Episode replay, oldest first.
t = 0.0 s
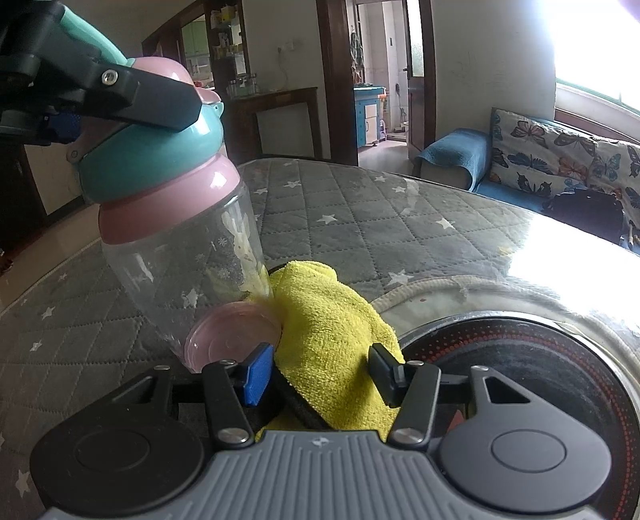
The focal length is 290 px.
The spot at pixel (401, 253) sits 0.311 meters from the camera.
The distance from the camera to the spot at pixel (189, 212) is 0.122 meters.
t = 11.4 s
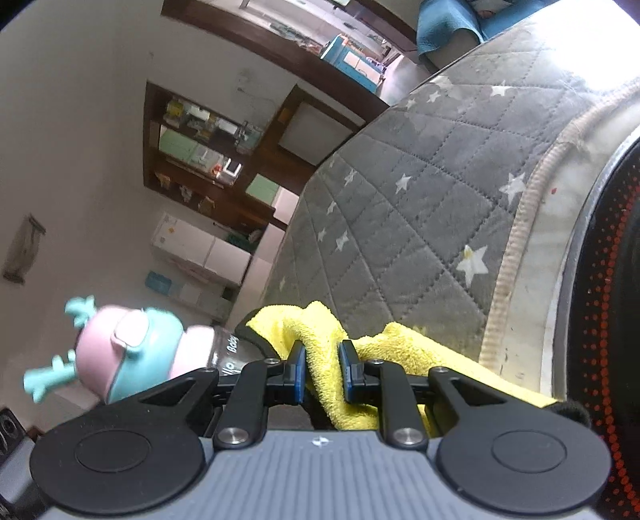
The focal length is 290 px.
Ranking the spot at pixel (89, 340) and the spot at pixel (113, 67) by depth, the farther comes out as the spot at pixel (113, 67).
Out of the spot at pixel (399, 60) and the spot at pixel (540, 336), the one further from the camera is the spot at pixel (399, 60).
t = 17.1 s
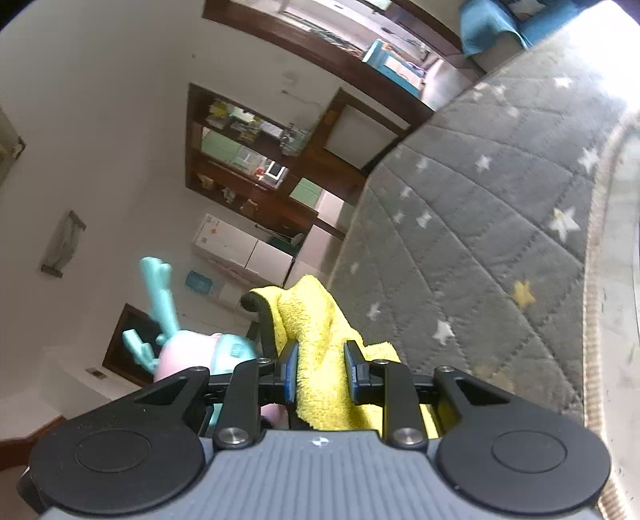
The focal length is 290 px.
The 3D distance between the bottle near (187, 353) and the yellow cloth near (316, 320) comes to 0.096 meters.
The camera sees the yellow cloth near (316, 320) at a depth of 0.126 meters.
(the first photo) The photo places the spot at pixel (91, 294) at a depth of 0.300 meters.
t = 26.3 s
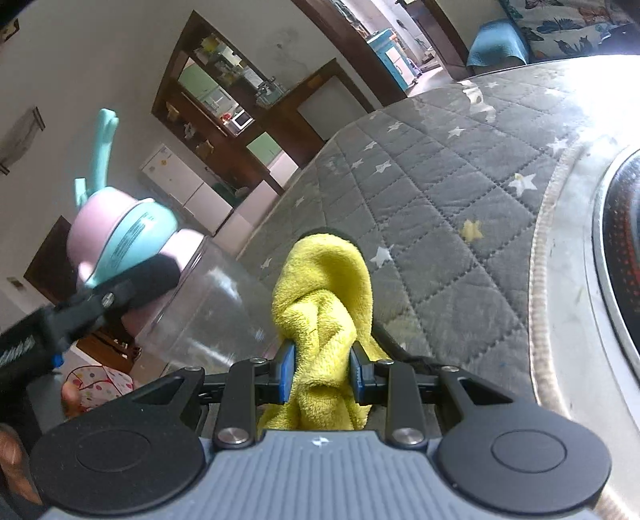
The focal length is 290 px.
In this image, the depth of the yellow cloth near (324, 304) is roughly 0.134 meters.
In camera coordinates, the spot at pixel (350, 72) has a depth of 2.007 meters.
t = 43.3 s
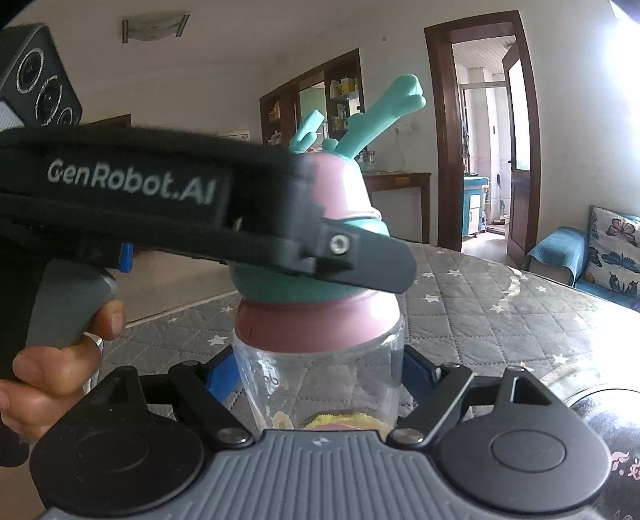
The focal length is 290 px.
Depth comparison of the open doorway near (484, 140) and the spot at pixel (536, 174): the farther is the open doorway near (484, 140).
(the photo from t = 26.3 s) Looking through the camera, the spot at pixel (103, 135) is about 0.139 meters away.
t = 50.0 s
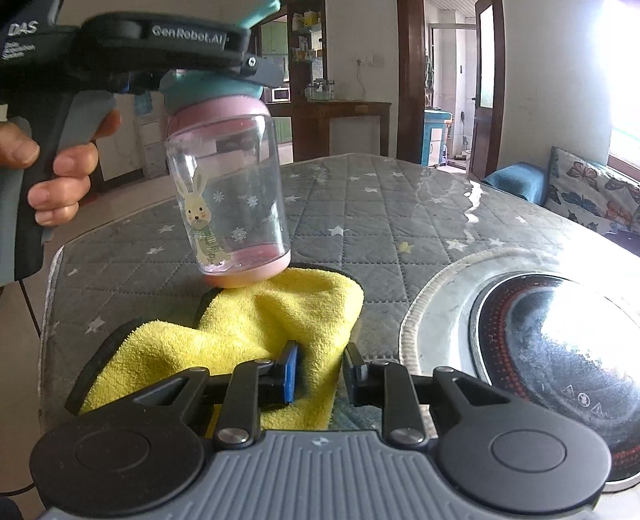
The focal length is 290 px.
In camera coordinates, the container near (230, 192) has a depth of 0.185 meters.
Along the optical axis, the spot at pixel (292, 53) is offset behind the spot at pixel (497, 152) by 1.060 meters.
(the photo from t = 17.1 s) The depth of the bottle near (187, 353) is 0.170 meters.
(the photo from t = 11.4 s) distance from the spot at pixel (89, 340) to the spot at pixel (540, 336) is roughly 0.262 meters
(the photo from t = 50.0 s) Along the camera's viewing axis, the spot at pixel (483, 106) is 2.229 meters out.
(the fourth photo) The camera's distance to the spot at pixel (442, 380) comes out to 0.080 meters.
